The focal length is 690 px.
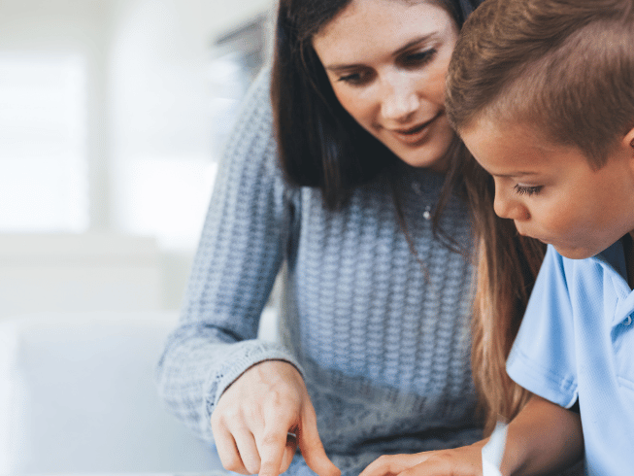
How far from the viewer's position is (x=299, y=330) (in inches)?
35.9

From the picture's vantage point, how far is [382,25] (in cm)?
64

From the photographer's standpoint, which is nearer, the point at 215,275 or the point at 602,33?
the point at 602,33

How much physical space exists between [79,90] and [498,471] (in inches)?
236

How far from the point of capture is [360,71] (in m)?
0.68

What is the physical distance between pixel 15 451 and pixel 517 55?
88 cm

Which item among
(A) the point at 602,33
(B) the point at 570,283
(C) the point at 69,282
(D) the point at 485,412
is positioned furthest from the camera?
(C) the point at 69,282

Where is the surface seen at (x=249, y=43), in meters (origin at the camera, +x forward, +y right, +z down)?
(2.98, -0.29, -0.84)

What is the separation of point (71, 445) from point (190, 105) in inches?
118

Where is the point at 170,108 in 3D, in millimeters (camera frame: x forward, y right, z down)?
(4124, -866, -768)

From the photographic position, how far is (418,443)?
0.81 meters

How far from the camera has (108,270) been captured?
8.84ft

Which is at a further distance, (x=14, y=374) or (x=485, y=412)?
(x=14, y=374)

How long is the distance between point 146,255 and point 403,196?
2146 mm

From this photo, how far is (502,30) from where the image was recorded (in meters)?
0.45

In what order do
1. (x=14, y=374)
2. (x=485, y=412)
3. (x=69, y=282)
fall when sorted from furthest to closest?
(x=69, y=282), (x=14, y=374), (x=485, y=412)

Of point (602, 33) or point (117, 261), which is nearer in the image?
point (602, 33)

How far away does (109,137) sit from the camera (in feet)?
19.6

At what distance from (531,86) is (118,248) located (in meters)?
2.51

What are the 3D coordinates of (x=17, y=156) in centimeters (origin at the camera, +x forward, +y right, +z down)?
(576, -244, -66)

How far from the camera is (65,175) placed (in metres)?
5.97

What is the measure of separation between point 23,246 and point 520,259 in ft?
7.25

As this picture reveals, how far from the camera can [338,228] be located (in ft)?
2.81
